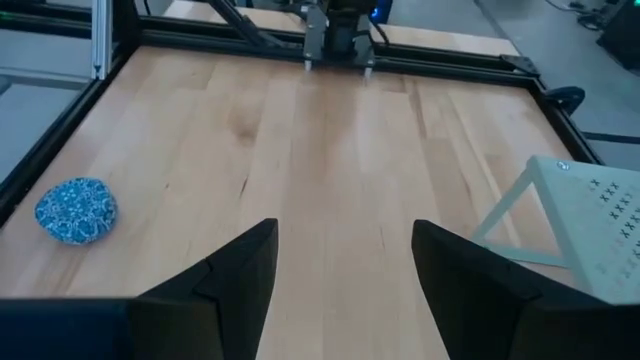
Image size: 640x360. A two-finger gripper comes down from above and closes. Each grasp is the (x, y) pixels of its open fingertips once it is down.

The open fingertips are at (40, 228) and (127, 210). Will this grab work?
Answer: Yes

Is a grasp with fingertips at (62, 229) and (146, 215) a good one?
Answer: No

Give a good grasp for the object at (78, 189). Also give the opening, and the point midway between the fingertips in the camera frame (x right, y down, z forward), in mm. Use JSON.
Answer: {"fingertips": [[40, 244], [125, 194]], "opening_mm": 83, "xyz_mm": [-235, 40, 325]}

